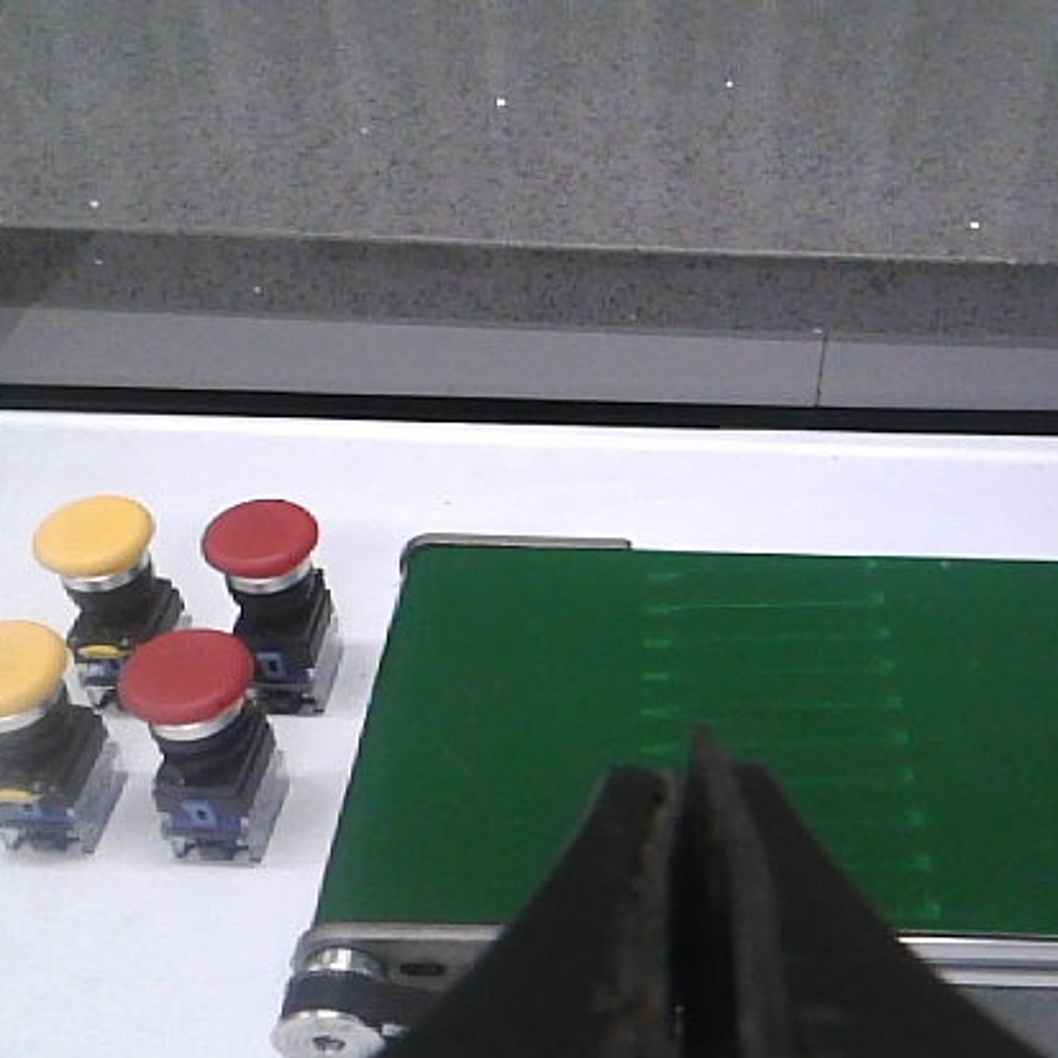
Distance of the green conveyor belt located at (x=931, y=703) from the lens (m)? Looks like 0.39 meters.
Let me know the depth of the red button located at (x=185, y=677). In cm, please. The depth is 38 centimeters.
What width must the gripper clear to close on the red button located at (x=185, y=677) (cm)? About 4 centimeters, judging by the image.
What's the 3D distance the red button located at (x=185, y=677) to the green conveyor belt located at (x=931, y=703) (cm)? Straight line: 23 centimeters.
